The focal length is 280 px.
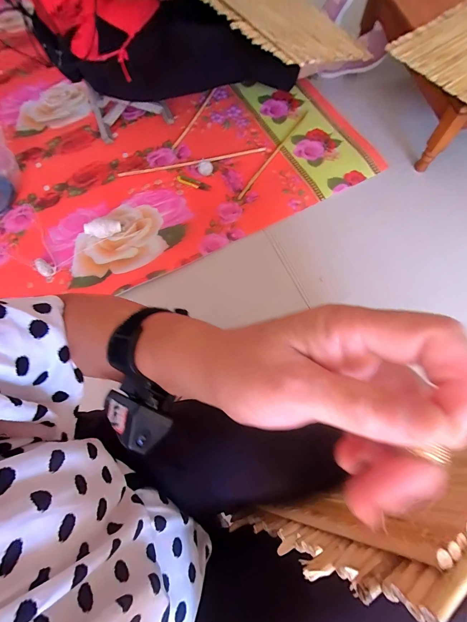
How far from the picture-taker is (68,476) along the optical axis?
0.230 metres

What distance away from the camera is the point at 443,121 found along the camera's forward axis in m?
0.806

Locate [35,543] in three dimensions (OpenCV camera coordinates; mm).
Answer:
(-130, 152, 185)

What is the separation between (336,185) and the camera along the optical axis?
0.930 meters

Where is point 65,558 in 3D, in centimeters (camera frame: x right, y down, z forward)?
(-11.9, 17.6, 20.1)

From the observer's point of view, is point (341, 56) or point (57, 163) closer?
point (341, 56)

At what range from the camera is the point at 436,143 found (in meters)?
0.852

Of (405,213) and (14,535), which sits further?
(405,213)

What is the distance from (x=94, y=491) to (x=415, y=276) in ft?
3.851

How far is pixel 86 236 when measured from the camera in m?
0.873

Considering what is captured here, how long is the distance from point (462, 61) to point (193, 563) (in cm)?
120.3

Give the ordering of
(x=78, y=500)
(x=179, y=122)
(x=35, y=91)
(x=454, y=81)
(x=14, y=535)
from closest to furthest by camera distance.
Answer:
(x=14, y=535) < (x=78, y=500) < (x=454, y=81) < (x=35, y=91) < (x=179, y=122)

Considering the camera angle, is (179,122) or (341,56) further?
(179,122)

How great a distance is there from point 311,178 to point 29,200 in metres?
0.924

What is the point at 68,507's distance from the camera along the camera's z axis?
21.3 cm

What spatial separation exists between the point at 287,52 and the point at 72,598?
1.057m

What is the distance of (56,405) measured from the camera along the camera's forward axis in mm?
276

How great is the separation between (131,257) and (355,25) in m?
1.253

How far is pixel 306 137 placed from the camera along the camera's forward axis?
1018 millimetres

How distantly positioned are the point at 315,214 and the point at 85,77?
0.812m

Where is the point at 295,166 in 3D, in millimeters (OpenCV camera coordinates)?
(212, -494, 964)

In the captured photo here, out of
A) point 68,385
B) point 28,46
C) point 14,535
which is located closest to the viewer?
point 14,535

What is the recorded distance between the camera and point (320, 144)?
99.5cm
